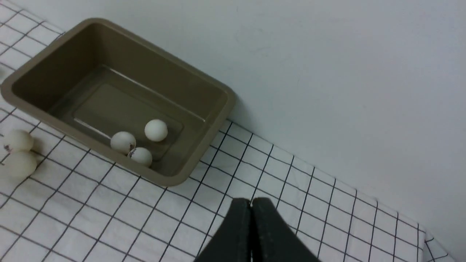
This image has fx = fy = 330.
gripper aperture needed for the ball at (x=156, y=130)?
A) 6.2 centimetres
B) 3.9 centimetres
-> B
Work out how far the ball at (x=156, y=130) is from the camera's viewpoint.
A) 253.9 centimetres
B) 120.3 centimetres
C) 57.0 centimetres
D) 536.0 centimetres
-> C
